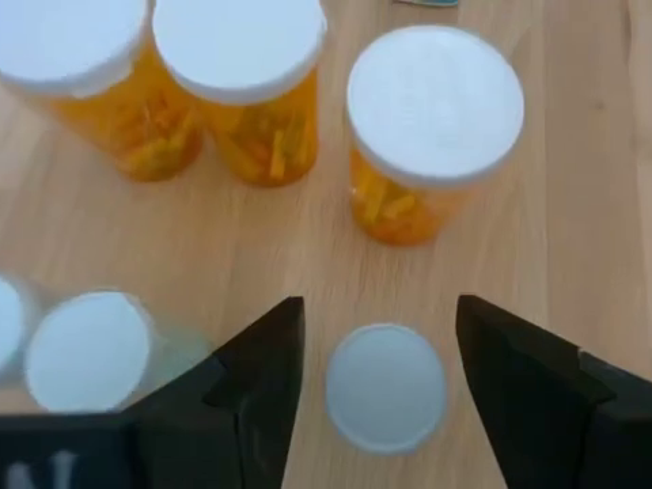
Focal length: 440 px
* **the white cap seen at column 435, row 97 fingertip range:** 55 millimetres.
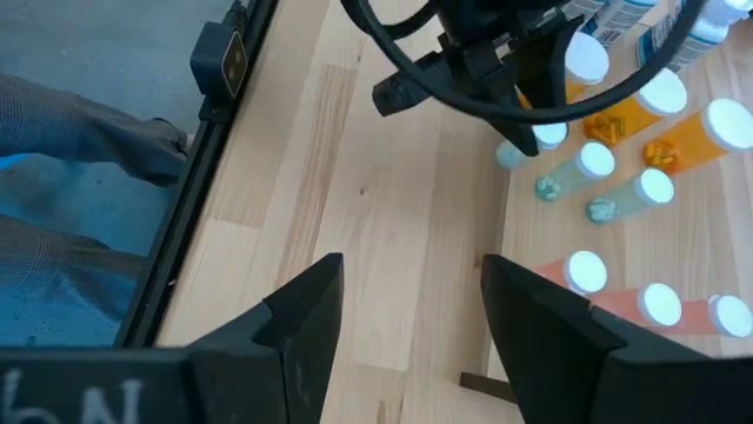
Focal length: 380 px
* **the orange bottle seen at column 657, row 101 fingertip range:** 298 millimetres.
